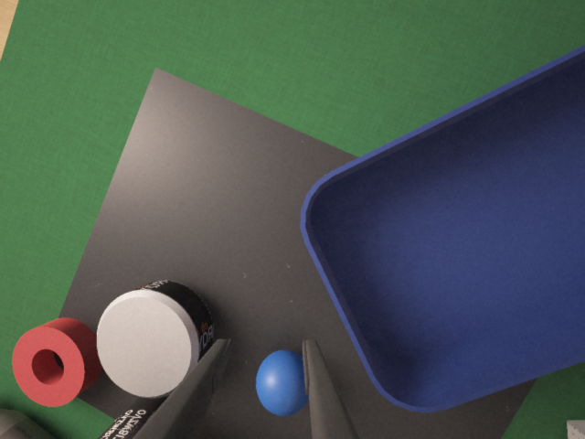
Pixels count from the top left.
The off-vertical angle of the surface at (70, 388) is 90°.
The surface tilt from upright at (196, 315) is 0°.
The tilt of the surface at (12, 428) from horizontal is 90°.
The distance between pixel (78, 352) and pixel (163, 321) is 4 inches.
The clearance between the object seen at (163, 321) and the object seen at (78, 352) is 1 inch.
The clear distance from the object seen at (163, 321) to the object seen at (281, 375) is 2 inches.
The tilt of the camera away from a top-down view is 8°.
